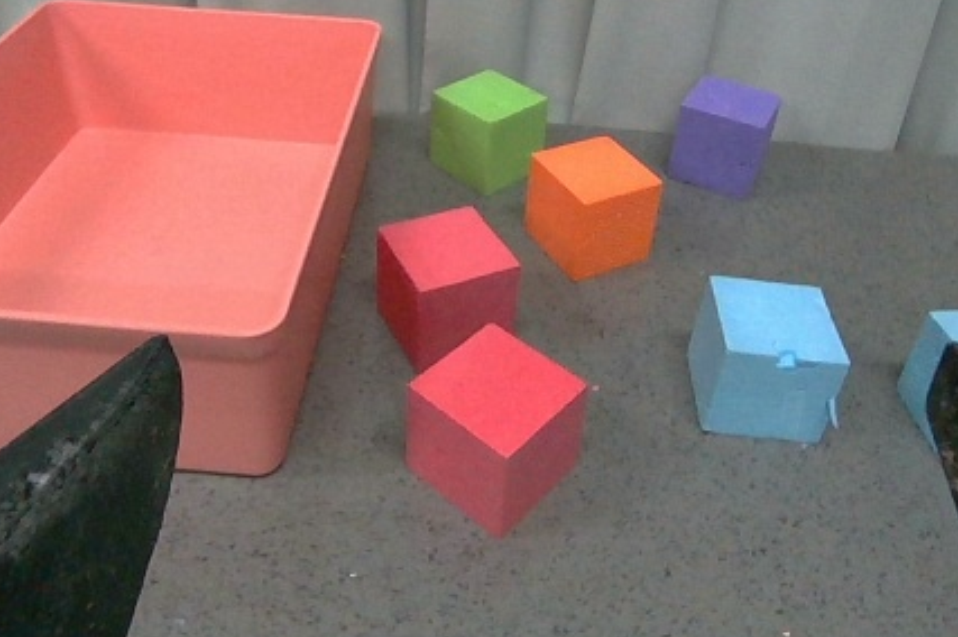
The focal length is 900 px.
* **the blue block at (768, 353) forward separation from the gripper tips along the approach axis:** 258 mm
* **the blue block at (768, 353) lateral displacement from the fingertips:** right: 136 mm
